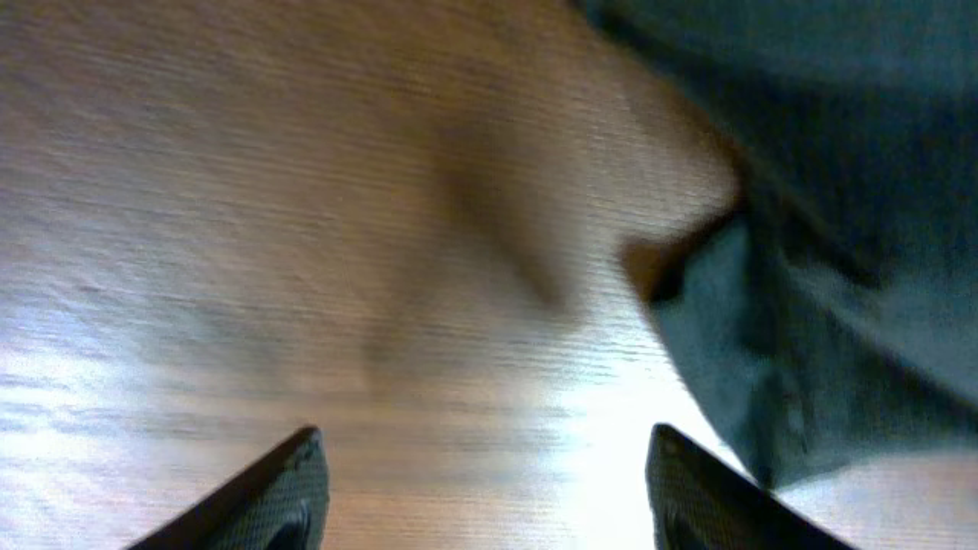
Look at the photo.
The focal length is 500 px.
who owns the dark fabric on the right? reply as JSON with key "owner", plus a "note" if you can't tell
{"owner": null, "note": "can't tell who owns it from the photo"}
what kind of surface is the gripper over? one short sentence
It's over a shiny brown surface that looks like wood.
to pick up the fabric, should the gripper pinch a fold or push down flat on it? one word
Pinch
Could you estimate how far the cloth near <827, 262> is from the fingertips of the gripper (m)?
0.088 m.
